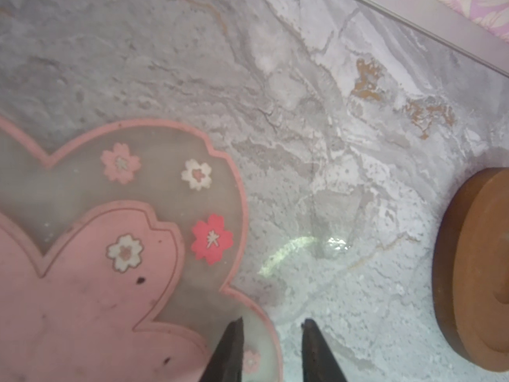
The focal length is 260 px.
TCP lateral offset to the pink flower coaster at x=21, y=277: 2.8in to the left
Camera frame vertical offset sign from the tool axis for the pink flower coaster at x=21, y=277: Up
